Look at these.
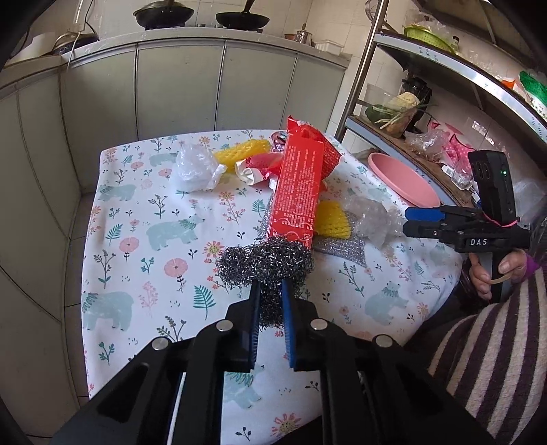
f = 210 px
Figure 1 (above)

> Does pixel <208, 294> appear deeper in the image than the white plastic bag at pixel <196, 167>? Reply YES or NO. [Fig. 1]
NO
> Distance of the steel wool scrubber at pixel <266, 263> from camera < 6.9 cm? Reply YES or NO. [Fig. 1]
NO
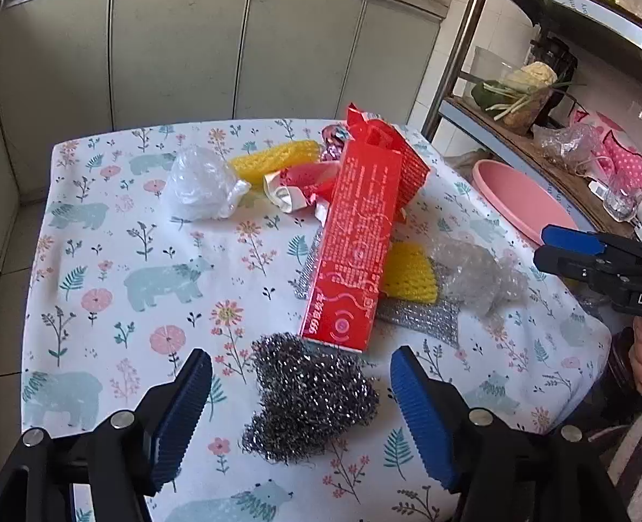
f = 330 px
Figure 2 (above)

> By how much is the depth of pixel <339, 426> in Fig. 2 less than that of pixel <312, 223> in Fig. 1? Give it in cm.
5.3 cm
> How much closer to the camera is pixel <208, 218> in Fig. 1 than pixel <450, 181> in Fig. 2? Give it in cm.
19.5 cm
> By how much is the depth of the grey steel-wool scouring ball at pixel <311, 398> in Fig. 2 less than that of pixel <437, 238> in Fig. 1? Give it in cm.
3.8 cm
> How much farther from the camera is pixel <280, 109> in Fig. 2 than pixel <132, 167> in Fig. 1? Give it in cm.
79.5 cm
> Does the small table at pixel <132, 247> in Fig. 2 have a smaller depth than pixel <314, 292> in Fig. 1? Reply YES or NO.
NO
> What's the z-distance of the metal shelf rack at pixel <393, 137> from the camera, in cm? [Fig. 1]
62.0 cm
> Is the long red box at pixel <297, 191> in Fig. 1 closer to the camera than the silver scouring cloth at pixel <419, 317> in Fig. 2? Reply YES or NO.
YES
